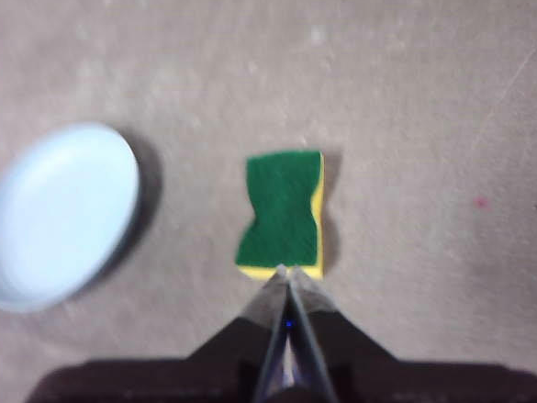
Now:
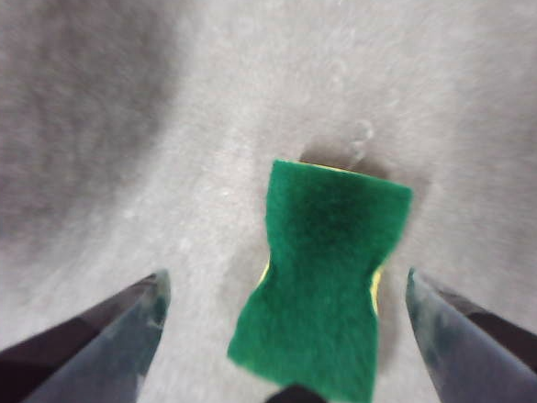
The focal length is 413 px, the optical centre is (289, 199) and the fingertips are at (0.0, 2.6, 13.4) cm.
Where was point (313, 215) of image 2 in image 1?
[269, 178]
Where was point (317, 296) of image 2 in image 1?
[278, 217]
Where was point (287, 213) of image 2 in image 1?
[256, 182]
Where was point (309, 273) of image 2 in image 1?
[272, 208]
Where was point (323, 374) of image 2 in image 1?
[287, 253]
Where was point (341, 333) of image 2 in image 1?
[295, 231]
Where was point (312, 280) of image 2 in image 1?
[275, 211]
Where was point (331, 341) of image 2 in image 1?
[290, 236]
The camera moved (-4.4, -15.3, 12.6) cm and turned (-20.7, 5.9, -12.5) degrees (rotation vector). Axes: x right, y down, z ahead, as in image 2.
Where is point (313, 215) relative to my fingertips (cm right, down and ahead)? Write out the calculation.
Same point in image 1: (269, 178)
Lens distortion: small
Corrected for the turn = (269, 178) rotated by (20.7, -5.9, 12.5) degrees = (245, 9)
Shift in y = 9 − 215 = -206 px
Pixels from centre = 9 − 199 = -190 px
Depth = (focal length × move down − pixels from centre × move ahead) / shift = (413 × (-15.3) − (-190) × 12.6) / (-206) = (-6318.9 − (-2394)) / (-206) = -3924.9 / (-206) = 19.1 cm
Right of the camera = (x − centre x) × depth / focal length = (313 − 289) × 19.1 / 413 = 1.1 cm
Down from the camera = (y − centre y) × depth / focal length = (215 − 199) × 19.1 / 413 = 0.7 cm
From the fingertips = (right, down, depth) − fingertips = (1.1, 0.7, 19.1) − (0.0, 2.6, 13.4) = (1.1, -1.9, 5.7) cm
Would the fingertips close on that exact spot? no
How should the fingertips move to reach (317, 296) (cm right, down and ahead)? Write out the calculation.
Same point in image 1: (278, 217)
Lens distortion: small
Corrected for the turn = (278, 217) rotated by (20.7, -5.9, 12.5) degrees = (247, 56)
Shift in y = 56 − 296 = -240 px
Pixels from centre = 56 − 199 = -143 px
Depth = (focal length × move down − pixels from centre × move ahead) / shift = (413 × (-15.3) − (-143) × 12.6) / (-240) = (-6318.9 − (-1801.8)) / (-240) = -4517.1 / (-240) = 18.8 cm
Right of the camera = (x − centre x) × depth / focal length = (317 − 289) × 18.8 / 413 = 1.3 cm
Down from the camera = (y − centre y) × depth / focal length = (296 − 199) × 18.8 / 413 = 4.4 cm
From the fingertips = (right, down, depth) − fingertips = (1.3, 4.4, 18.8) − (0.0, 2.6, 13.4) = (1.3, 1.8, 5.4) cm
Would the fingertips close on that exact spot? no
